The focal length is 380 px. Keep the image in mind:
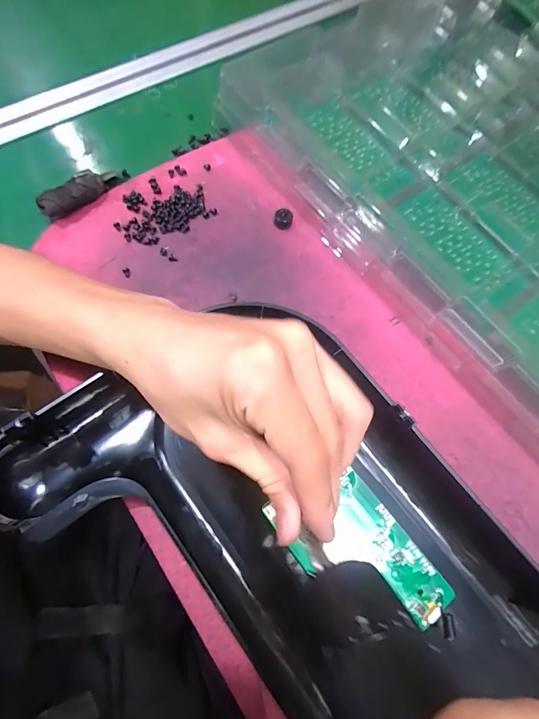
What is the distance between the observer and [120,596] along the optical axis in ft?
1.219

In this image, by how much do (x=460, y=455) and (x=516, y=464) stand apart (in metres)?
0.038

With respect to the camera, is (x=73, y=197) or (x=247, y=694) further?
(x=73, y=197)

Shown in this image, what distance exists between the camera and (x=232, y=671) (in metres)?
0.208

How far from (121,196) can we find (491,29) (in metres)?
0.382

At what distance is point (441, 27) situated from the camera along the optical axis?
1.179ft

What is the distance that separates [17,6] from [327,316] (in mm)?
701

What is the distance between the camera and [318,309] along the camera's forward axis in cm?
28.9

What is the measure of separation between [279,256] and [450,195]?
14.1 cm

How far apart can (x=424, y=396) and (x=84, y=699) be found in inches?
13.95

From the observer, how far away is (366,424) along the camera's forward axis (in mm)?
177

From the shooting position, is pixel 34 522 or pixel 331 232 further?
pixel 331 232

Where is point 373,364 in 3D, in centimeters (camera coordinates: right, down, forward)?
(7.5, 0.4, 27.6)

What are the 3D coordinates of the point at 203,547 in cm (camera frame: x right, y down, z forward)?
(-3.9, 11.0, 22.4)

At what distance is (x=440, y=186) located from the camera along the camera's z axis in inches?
11.79

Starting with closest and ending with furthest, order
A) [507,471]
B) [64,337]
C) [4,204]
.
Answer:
1. [64,337]
2. [507,471]
3. [4,204]

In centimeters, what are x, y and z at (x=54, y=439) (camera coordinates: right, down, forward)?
(-12.9, 4.8, 23.0)

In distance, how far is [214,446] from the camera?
0.167m

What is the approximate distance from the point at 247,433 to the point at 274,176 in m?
0.240

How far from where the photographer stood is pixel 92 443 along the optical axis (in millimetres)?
238

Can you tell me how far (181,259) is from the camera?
29.4 centimetres

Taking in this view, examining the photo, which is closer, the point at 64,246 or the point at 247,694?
the point at 247,694

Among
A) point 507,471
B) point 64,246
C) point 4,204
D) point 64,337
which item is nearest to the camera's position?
point 64,337
